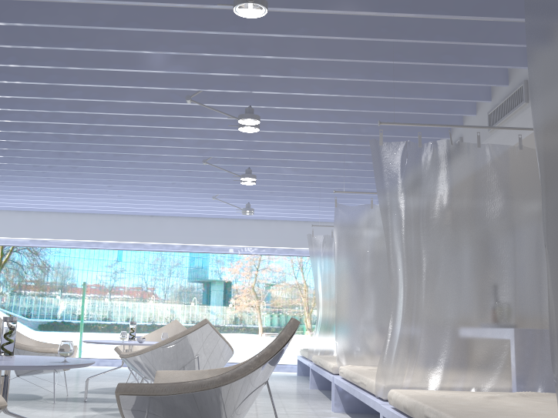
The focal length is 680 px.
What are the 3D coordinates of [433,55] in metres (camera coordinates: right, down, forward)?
(1.02, -1.02, 4.52)

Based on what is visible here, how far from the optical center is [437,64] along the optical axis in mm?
4523

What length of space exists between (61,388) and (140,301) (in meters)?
5.56

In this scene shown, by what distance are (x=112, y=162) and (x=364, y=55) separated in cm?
421

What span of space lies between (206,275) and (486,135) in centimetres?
841

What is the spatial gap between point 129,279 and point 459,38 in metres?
9.84

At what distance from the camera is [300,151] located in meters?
6.89

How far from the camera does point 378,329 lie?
6.17m

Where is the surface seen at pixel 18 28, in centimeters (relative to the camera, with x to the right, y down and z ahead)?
(-171, -119, 441)

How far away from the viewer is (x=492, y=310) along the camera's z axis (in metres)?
4.07

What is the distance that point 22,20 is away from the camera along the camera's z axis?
406 cm

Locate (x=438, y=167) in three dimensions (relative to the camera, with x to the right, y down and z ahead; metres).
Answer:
(0.97, -0.25, 4.18)

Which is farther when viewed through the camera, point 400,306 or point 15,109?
point 15,109

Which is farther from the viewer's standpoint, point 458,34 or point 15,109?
point 15,109

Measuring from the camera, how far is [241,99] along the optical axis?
549 centimetres

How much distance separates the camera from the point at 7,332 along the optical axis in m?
2.96

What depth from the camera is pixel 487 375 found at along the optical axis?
4.01 meters

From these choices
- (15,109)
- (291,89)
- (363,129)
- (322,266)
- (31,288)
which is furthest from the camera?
(31,288)

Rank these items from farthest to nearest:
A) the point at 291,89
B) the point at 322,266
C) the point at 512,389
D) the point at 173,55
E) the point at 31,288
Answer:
the point at 31,288 → the point at 322,266 → the point at 291,89 → the point at 173,55 → the point at 512,389

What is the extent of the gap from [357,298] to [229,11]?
309cm

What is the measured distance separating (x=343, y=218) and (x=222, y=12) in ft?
8.97

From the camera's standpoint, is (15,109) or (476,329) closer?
(476,329)

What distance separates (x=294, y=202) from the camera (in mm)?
10005
